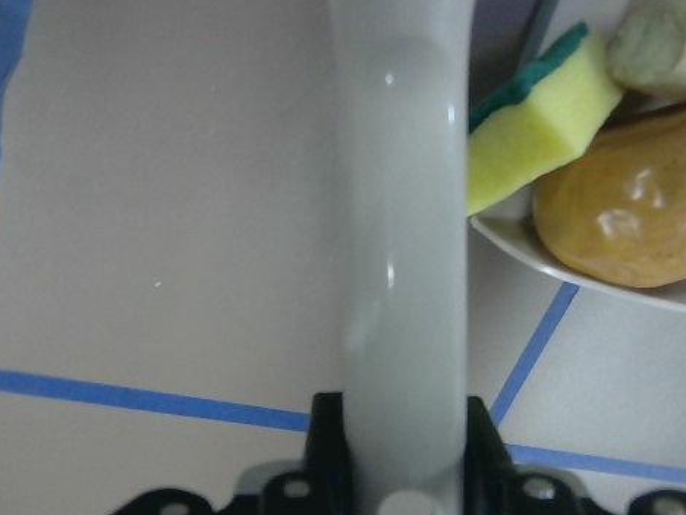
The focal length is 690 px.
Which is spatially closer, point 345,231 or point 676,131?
point 345,231

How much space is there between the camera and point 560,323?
0.315 m

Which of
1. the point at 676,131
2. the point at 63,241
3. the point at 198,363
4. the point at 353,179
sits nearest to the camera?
the point at 353,179

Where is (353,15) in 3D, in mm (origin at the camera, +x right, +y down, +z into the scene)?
(2, -42, 121)

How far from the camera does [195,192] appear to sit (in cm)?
24.2

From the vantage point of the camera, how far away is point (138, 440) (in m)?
0.282

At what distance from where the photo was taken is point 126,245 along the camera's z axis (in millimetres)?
243

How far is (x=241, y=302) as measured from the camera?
0.871ft

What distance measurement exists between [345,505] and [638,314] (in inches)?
9.55

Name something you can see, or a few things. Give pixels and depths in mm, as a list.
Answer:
- brush (403, 214): 122 mm

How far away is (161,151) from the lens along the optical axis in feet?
0.761

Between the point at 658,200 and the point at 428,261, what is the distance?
0.125 m

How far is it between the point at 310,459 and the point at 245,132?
0.142m

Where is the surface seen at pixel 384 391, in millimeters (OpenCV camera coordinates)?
(8, 25, 127)

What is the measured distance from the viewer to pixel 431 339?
125 mm

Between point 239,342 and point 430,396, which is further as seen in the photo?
point 239,342

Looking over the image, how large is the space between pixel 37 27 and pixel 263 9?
0.068 metres

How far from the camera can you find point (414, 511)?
13.3 centimetres
